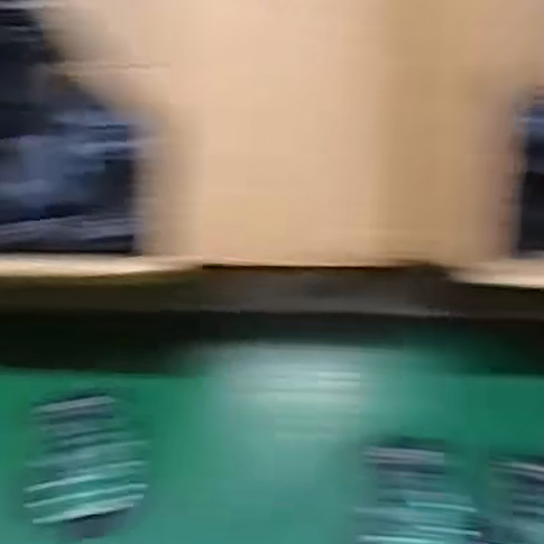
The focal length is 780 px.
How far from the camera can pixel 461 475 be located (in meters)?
0.535

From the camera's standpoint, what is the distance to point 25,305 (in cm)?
71.6

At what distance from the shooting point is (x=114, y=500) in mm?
521

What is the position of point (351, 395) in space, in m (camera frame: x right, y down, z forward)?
(0.081, 0.125, 0.787)

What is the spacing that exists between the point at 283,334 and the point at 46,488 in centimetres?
34.6

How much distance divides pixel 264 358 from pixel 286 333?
0.035 meters

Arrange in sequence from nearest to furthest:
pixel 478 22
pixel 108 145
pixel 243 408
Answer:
pixel 478 22 < pixel 108 145 < pixel 243 408

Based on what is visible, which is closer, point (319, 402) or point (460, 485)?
point (460, 485)

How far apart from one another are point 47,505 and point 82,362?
24.9 cm

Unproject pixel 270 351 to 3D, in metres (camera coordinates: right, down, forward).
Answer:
(-0.001, 0.083, 0.806)

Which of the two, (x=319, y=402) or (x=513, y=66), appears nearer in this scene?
(x=513, y=66)

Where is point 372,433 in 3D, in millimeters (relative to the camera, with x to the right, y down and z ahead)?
(101, 162, 778)

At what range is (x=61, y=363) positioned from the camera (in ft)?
2.439

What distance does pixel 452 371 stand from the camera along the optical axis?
2.609ft

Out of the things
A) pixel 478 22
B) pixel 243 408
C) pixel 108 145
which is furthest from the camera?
pixel 243 408

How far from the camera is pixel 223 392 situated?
2.541 ft

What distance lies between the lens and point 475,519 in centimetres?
50.2

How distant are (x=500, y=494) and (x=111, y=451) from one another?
27.2cm

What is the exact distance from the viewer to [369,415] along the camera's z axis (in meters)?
0.781

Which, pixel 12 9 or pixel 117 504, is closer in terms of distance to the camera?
pixel 117 504

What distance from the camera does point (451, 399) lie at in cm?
78.0

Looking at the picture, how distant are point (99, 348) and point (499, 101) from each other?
0.449m

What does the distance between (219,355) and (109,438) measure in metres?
0.249
